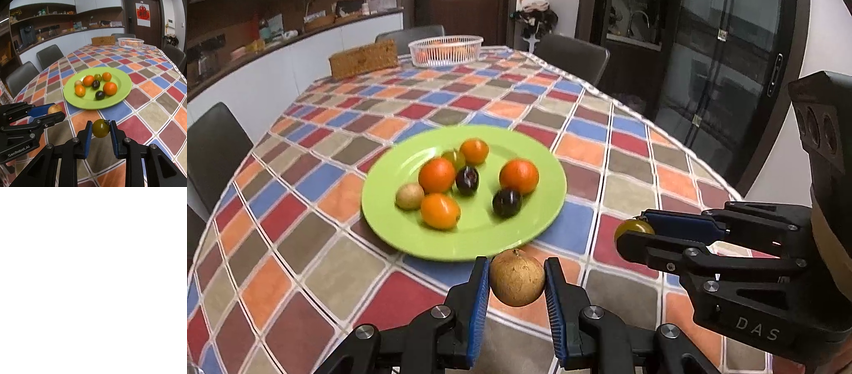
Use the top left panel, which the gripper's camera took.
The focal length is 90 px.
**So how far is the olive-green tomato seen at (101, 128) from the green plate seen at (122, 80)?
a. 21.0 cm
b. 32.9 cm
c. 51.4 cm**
a

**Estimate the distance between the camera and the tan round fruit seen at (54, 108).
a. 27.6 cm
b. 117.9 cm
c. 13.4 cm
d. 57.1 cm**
c

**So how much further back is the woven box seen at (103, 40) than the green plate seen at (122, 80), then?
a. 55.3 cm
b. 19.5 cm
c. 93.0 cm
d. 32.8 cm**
a

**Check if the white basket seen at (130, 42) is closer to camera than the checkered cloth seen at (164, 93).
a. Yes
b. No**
b

